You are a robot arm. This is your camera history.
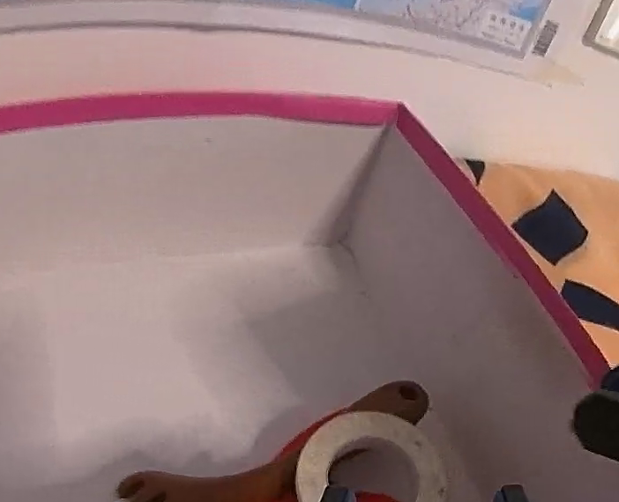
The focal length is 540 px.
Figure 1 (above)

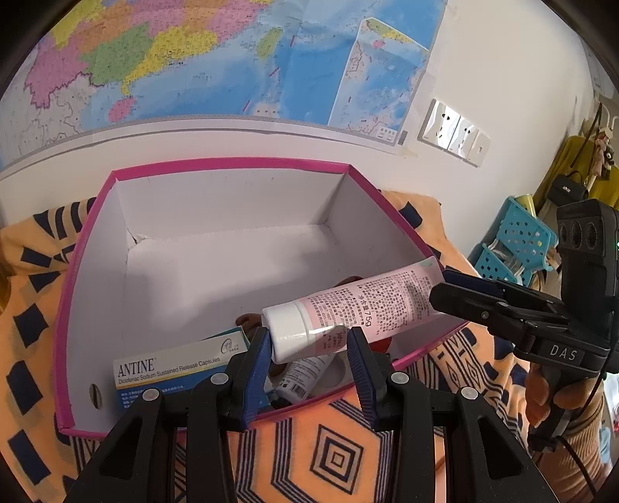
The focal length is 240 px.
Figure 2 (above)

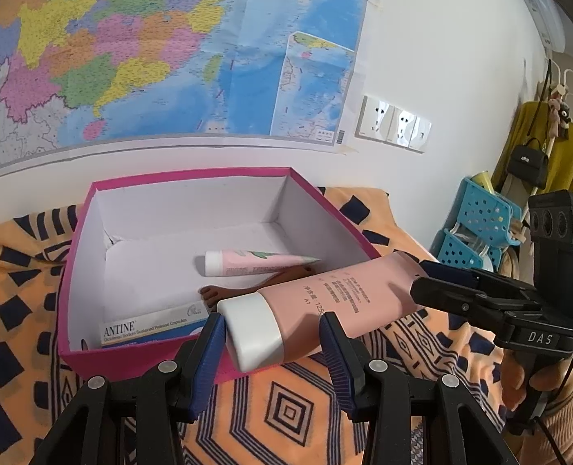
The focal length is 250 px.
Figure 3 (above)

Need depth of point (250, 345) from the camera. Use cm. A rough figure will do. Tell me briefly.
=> In camera coordinates, point (250, 345) has a depth of 11 centimetres.
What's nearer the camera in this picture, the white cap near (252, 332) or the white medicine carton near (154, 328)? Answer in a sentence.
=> Between the white cap near (252, 332) and the white medicine carton near (154, 328), the lens is nearest to the white cap.
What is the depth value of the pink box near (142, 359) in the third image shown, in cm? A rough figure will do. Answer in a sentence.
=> Along the camera's viewing axis, the pink box near (142, 359) in the third image shown is 13 centimetres out.
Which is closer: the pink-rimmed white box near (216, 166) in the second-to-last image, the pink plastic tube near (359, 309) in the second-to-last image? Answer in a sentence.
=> Of the pink-rimmed white box near (216, 166) in the second-to-last image and the pink plastic tube near (359, 309) in the second-to-last image, the camera is closer to the pink plastic tube.
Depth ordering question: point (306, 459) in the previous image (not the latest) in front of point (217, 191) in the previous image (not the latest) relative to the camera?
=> Yes.
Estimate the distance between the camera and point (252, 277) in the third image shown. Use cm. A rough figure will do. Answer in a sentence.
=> From where the picture was taken, point (252, 277) in the third image shown is about 32 centimetres away.
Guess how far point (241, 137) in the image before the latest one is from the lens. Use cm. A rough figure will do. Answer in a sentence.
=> The estimated depth of point (241, 137) in the image before the latest one from the camera is 26 centimetres.
